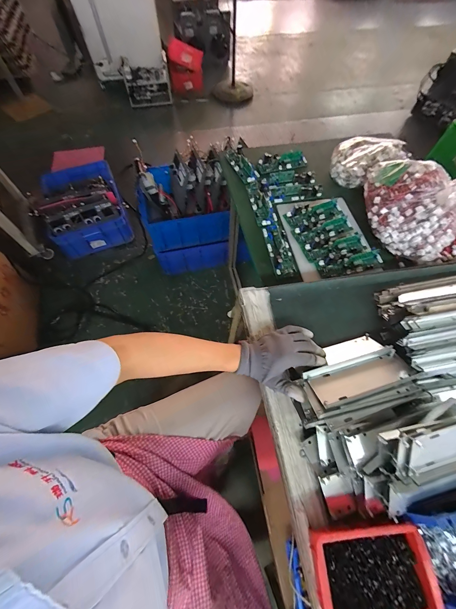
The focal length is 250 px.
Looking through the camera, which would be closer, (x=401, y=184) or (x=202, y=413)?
(x=202, y=413)

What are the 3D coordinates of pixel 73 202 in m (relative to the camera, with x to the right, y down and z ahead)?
(-0.821, -0.540, 1.310)

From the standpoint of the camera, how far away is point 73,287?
4.732ft

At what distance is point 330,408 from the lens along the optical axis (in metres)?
0.382

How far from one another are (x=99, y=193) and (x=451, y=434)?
5.543 ft

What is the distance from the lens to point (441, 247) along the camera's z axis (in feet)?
2.102

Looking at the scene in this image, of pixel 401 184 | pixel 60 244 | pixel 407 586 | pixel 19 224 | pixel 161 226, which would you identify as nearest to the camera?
pixel 407 586

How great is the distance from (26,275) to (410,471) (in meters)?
1.667

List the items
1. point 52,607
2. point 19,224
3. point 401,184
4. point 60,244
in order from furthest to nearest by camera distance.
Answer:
point 60,244 → point 19,224 → point 401,184 → point 52,607

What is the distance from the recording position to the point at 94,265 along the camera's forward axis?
1453 mm

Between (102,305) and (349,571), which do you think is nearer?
(349,571)

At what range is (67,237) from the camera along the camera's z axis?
139.9 centimetres

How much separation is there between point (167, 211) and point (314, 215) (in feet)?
2.952

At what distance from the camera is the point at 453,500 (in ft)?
1.229

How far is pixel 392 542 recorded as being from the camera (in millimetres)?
337

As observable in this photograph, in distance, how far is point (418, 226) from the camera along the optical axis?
63.1 cm

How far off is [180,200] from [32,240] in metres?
0.855

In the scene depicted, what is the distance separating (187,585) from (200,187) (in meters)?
1.400

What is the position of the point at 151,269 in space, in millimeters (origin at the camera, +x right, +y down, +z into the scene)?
(-455, -209, 1471)

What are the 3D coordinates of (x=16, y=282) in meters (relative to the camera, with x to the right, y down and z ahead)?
(-1.020, -0.105, 1.192)

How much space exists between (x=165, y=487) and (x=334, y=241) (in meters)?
0.703

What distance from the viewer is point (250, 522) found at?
39.28 inches

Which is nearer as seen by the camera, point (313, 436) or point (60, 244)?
point (313, 436)
